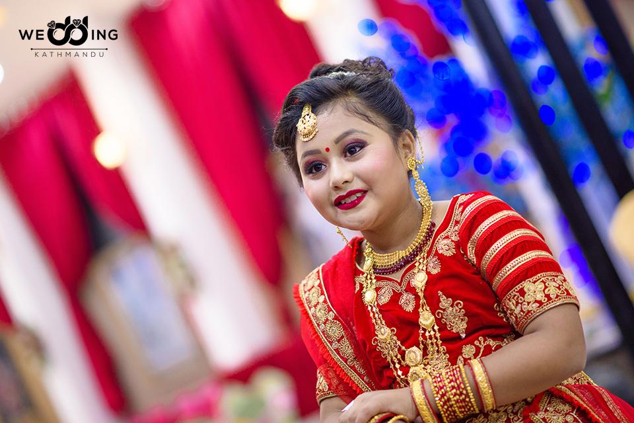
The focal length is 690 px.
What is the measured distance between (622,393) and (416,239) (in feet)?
6.76

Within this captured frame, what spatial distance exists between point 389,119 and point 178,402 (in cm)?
468

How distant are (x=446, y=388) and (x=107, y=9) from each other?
542 centimetres

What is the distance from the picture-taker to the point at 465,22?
11.4ft

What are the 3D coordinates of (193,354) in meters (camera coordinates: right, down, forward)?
(-1.14, 1.33, 6.39)

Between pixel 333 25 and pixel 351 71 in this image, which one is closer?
pixel 351 71

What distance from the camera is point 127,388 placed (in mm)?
6887

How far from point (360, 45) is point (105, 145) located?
280 centimetres

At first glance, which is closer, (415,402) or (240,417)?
(415,402)

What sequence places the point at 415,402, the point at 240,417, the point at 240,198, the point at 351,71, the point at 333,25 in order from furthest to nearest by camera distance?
the point at 240,198, the point at 333,25, the point at 240,417, the point at 351,71, the point at 415,402

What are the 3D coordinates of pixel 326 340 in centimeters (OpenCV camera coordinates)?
(2, 25, 132)

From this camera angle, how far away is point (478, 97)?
10.9ft

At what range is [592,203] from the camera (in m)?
3.65

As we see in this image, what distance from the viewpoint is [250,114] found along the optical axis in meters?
5.59

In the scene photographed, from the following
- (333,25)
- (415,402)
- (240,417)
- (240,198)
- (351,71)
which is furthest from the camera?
(240,198)

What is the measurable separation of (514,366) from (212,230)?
496cm

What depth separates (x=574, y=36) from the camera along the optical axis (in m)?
3.46

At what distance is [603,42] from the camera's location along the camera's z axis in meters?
1.82

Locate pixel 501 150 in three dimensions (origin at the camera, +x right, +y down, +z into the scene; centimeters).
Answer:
(102, -34, 382)

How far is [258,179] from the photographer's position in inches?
216

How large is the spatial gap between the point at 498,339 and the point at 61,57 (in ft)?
19.5

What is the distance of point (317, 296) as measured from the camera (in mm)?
1367

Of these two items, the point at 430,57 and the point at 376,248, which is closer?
the point at 376,248
